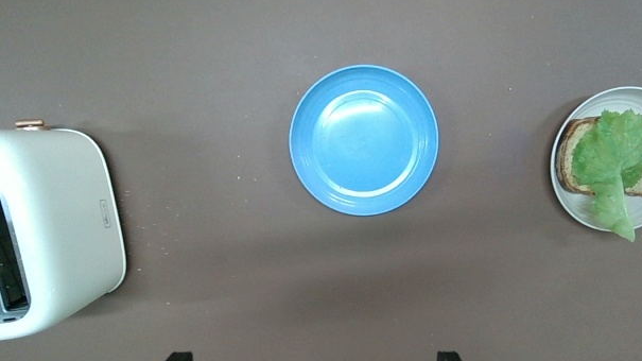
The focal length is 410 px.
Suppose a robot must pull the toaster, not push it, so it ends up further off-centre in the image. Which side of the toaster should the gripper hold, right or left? left
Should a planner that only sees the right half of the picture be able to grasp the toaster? no
